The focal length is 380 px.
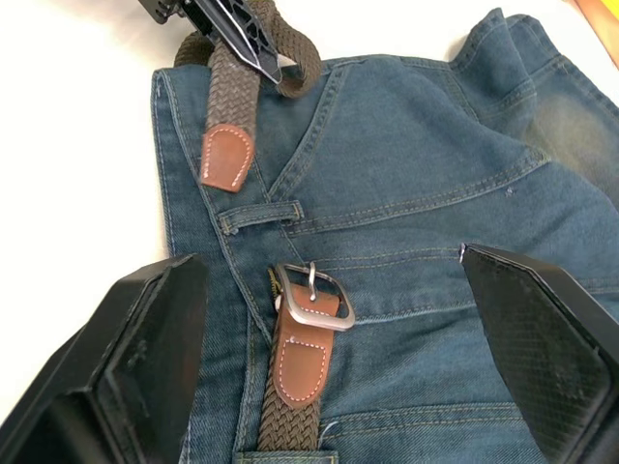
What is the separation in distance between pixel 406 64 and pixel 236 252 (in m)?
0.247

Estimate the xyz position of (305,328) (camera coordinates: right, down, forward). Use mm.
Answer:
(-1, 47, 177)

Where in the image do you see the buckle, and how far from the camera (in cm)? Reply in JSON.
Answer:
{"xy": [315, 299], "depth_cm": 18.2}

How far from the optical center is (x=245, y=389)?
17.3 cm

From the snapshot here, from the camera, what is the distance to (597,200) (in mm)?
297

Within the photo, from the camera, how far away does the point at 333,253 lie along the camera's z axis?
0.225 meters

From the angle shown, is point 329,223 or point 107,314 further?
point 329,223

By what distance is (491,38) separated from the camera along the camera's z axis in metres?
0.336

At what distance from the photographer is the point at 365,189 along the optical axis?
10.39 inches

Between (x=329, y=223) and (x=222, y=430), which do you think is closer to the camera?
(x=222, y=430)

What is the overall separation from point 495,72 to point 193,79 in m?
0.266

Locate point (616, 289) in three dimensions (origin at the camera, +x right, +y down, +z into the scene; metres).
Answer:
(0.231, 0.047, 0.280)

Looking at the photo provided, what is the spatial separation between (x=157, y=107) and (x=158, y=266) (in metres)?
0.169

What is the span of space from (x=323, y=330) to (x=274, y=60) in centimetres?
15.5

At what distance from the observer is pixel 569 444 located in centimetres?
6.4

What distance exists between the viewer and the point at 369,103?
0.301 m

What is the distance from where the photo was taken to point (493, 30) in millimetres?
336

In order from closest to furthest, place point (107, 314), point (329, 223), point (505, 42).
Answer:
point (107, 314) → point (329, 223) → point (505, 42)
